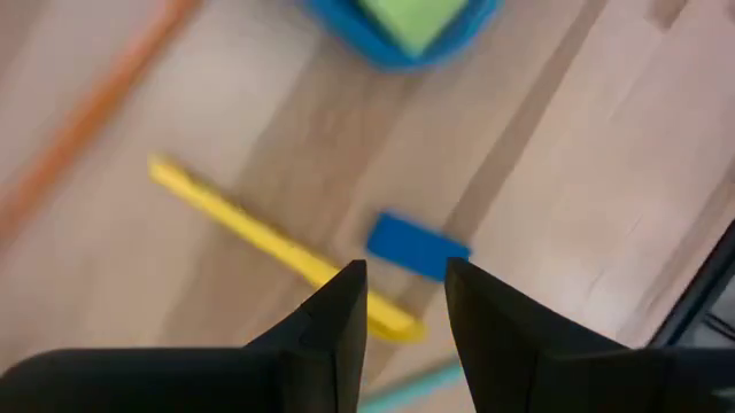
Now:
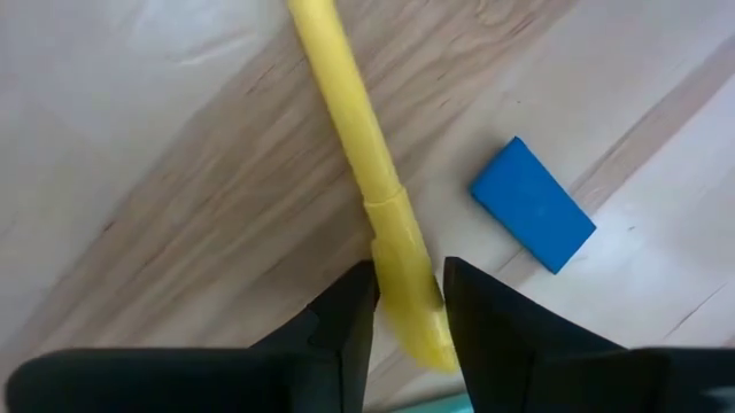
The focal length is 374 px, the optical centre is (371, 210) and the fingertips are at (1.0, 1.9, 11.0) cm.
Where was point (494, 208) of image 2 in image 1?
[385, 255]
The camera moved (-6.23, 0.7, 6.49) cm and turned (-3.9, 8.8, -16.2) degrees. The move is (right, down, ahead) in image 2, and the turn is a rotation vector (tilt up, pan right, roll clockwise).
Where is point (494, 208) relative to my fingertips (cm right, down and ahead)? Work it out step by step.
In image 1: (385, 255)
Lens distortion: small
Without the rotation = (385, 255) rotated by (3.9, -8.8, 16.2) degrees = (319, 224)
Parallax in x = 319 − 494 = -175 px
Pixels from centre = 319 − 371 = -52 px
Depth = (focal length × move right − pixels from centre × move ahead) ÷ parallax = (374 × (-6.23) − (-52) × 6.49) ÷ (-175) = (-2330.02 − (-337.48)) ÷ (-175) = -1992.54 ÷ (-175) = 11.4 cm
Right of the camera = (x − centre x) × depth ÷ focal length = (494 − 371) × 11.4 ÷ 374 = 3.7 cm
Down from the camera = (y − centre y) × depth ÷ focal length = (208 − 210) × 11.4 ÷ 374 = -0.1 cm
Offset = (right, down, depth) − fingertips = (3.7, -0.1, 11.4) − (1.0, 1.9, 11.0) = (2.7, -2.0, 0.4) cm
Between the fingers? maybe
